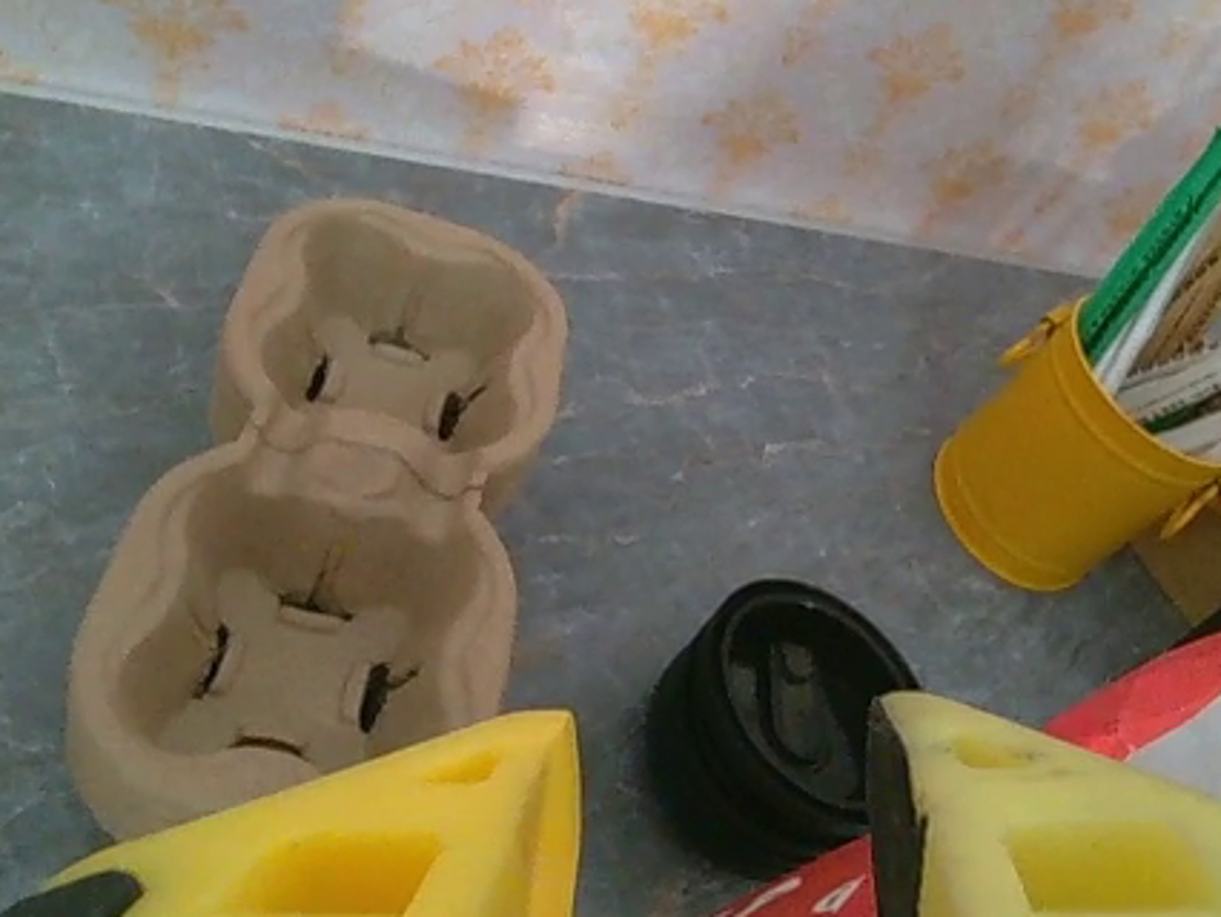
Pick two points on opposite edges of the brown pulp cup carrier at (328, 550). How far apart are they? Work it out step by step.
Physical span ≈ 10.5 cm
Edge pixels: (168, 474), (515, 639)
Span in pixels = √((515 − 168)² + (639 − 474)²) = 384 px
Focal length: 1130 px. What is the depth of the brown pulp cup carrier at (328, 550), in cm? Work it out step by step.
Depth = focal length × physical span ÷ span in pixels = 1130 × 10.5 ÷ 384 = 30.9 cm
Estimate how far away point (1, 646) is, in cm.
34.2
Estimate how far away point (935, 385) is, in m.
0.599
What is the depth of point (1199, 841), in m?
0.067
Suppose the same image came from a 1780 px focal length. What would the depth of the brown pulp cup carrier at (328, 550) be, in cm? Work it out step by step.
Depth = focal length × physical span ÷ span in pixels = 1780 × 10.5 ÷ 384 = 48.7 cm
